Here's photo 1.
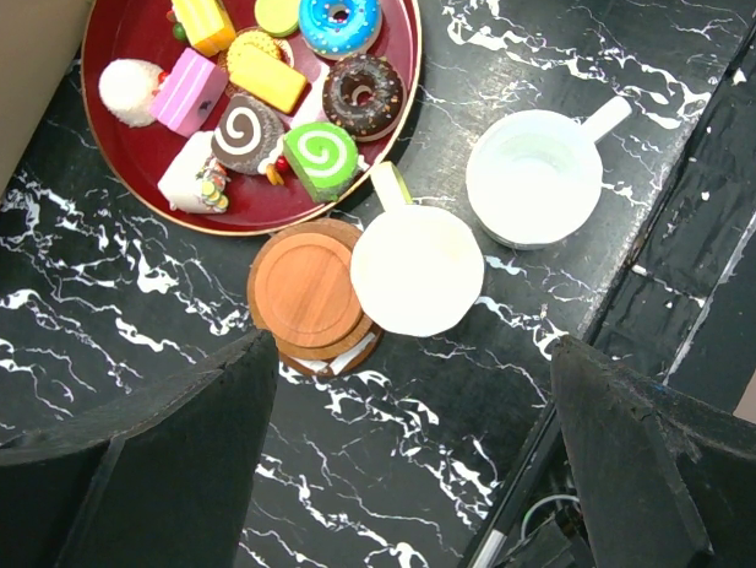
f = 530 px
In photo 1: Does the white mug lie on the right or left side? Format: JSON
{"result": "right"}
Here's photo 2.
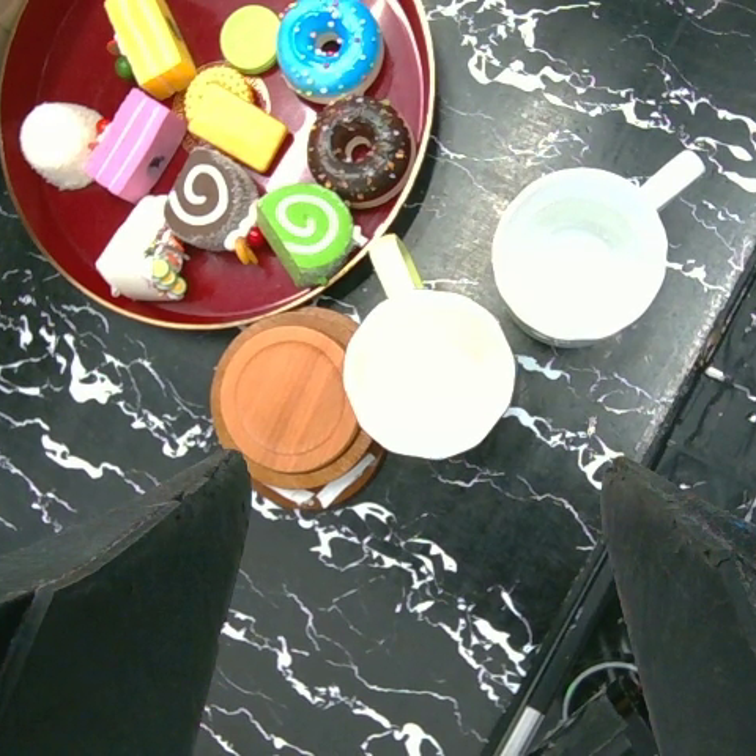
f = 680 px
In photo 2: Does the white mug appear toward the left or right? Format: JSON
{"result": "right"}
